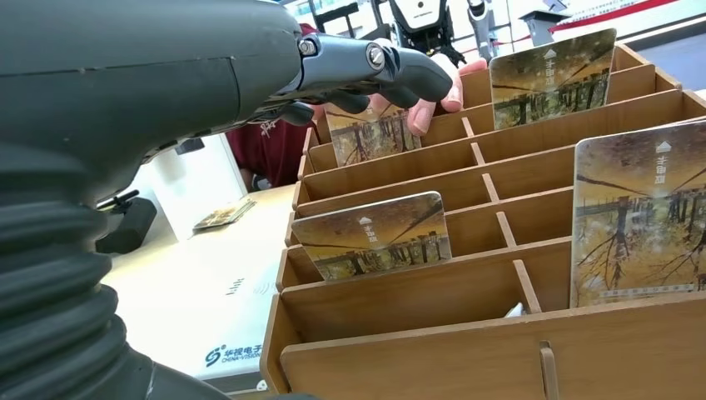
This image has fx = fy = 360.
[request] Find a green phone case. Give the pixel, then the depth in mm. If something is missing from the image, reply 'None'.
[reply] None
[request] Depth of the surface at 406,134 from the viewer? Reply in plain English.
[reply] The surface at 406,134 sits 181 millimetres from the camera.
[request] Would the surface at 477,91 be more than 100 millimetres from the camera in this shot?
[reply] yes
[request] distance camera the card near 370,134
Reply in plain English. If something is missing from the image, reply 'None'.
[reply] From the look of it, the card near 370,134 is 183 millimetres from the camera.
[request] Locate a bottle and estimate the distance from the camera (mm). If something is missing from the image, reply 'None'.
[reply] None
